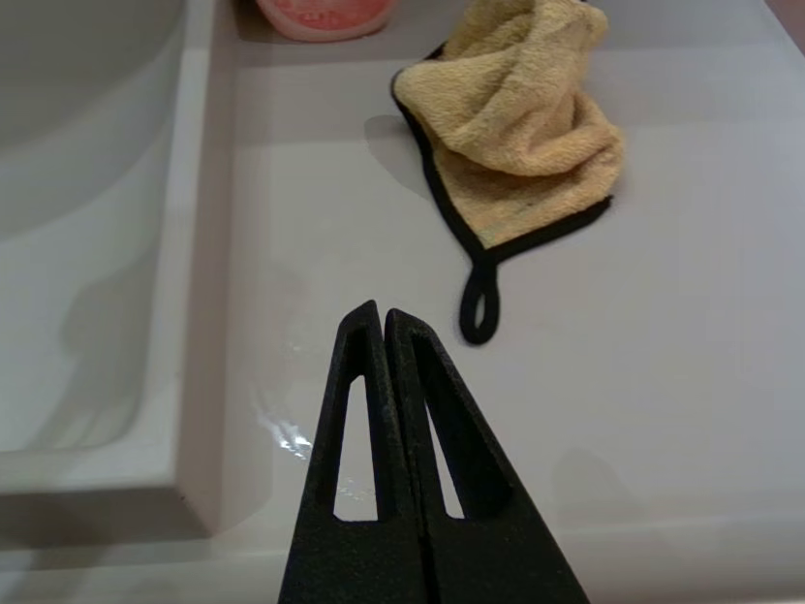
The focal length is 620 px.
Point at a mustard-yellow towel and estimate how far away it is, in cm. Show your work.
Location: (515, 127)
Edges: (429, 186), (618, 131)
Apparent size = sqrt((618 - 429)**2 + (186 - 131)**2) = 197 px
Actual size ~ 10.2 cm
Depth = focal length * actual size / apparent size = 620 * 10.2 / 197 = 32.1 cm
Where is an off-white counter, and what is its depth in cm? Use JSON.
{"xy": [688, 338], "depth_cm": 29.7}
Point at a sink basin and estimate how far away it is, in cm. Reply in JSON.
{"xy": [12, 292], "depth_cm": 35.4}
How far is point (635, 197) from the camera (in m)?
0.34
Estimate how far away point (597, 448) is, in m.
0.27
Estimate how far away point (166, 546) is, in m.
0.25
